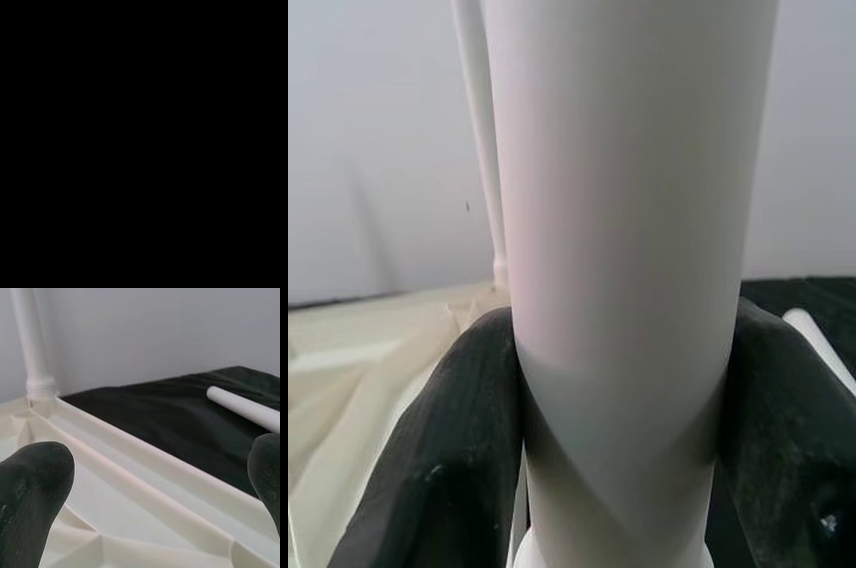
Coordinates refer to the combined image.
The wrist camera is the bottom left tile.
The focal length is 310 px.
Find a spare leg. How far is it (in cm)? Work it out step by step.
Location: (269, 417)
Edge pixels: (265, 428), (272, 409)
Apparent size = √((272 − 265)² + (428 − 409)²) = 20 px
Real size ≈ 3.0 cm
Depth = focal length × real size / apparent size = 310 × 3.0 / 20 = 46.5 cm
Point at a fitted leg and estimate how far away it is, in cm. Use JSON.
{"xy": [28, 320], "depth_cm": 47.2}
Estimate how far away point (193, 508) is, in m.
0.285
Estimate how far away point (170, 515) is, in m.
0.274
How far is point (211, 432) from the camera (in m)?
0.444
